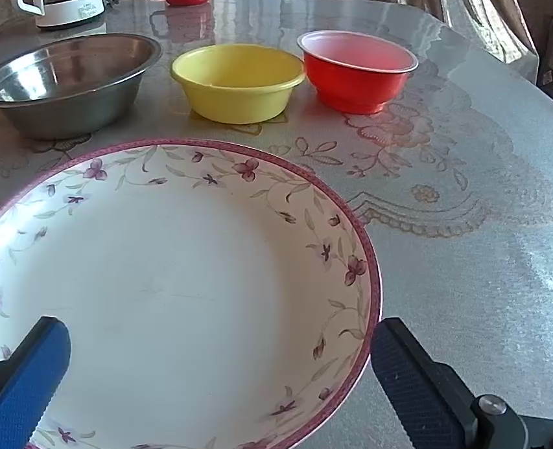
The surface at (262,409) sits fifteen centimetres from the camera.
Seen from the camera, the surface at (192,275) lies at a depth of twenty centimetres.
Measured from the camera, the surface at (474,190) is twenty-eight centimetres away.
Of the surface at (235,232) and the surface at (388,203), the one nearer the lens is the surface at (235,232).
